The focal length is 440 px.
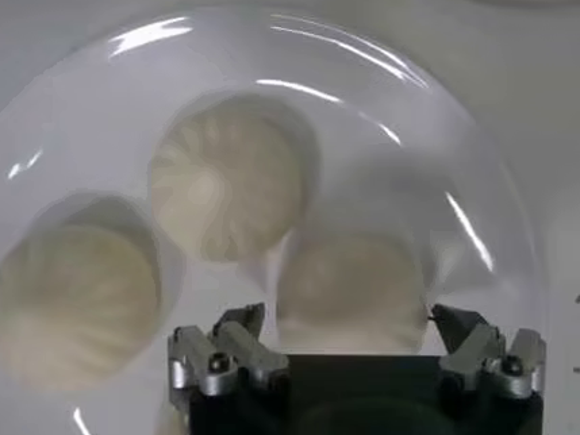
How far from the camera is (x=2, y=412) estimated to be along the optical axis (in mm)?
244

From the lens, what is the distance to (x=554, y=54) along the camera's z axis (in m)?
0.258

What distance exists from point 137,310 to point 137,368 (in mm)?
47

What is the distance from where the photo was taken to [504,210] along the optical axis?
231 millimetres

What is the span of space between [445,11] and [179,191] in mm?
194

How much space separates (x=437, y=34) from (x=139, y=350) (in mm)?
245

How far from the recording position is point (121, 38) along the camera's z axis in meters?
0.243

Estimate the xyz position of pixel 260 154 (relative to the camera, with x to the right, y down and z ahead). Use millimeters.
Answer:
(-14, -32, 226)

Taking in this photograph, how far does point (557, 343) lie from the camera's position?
24.3 centimetres

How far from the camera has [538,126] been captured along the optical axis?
0.255 meters

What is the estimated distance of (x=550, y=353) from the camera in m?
0.243

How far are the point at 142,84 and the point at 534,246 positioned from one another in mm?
242

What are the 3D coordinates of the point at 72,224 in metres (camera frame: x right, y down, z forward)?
(-0.119, 0.004, 0.253)

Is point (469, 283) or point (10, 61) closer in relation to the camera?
point (469, 283)

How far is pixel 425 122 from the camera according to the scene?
9.30 inches

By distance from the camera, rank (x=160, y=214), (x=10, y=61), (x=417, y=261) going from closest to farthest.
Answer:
1. (x=160, y=214)
2. (x=417, y=261)
3. (x=10, y=61)

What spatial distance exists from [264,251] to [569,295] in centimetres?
18.0

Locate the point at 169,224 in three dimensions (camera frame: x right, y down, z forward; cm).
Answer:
(-5.8, 0.4, 22.3)

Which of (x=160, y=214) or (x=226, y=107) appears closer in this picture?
(x=160, y=214)

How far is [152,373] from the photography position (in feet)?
0.815

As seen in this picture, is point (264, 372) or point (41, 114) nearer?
point (264, 372)

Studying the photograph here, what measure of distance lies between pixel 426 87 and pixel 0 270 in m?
0.229

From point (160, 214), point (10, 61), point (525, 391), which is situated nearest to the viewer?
point (525, 391)
